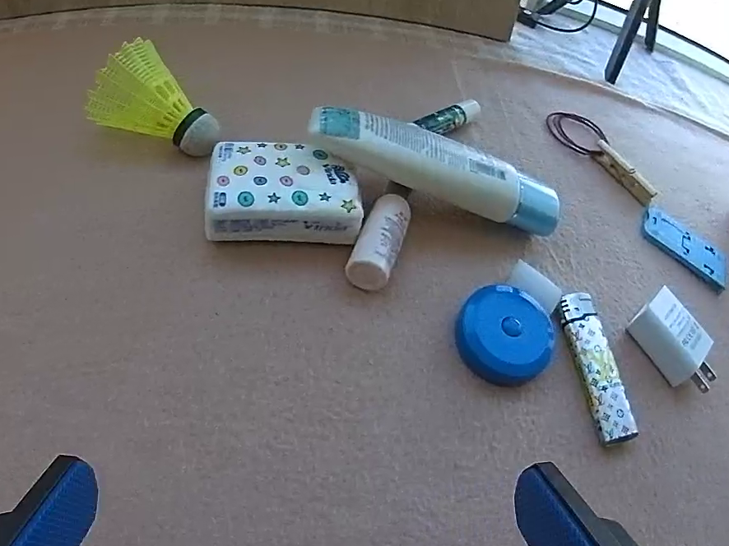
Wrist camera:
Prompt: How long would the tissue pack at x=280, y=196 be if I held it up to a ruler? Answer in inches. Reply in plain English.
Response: The span of the tissue pack at x=280, y=196 along its longest direction is 3.0 in.

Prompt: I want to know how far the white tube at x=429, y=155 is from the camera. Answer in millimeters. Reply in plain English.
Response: The depth of the white tube at x=429, y=155 is 239 mm.

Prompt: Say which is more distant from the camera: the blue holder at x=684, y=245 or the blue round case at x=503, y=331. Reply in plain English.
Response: Looking at the blue holder at x=684, y=245 and the blue round case at x=503, y=331, the one further back is the blue holder.

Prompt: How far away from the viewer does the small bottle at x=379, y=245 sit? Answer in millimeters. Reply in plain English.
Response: The distance between the lens and the small bottle at x=379, y=245 is 232 mm.

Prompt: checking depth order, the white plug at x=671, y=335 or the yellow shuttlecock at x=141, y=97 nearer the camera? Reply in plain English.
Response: Between the white plug at x=671, y=335 and the yellow shuttlecock at x=141, y=97, the one closer to the camera is the white plug.

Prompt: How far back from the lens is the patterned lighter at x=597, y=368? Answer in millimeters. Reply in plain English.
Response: The distance from the camera to the patterned lighter at x=597, y=368 is 218 mm.

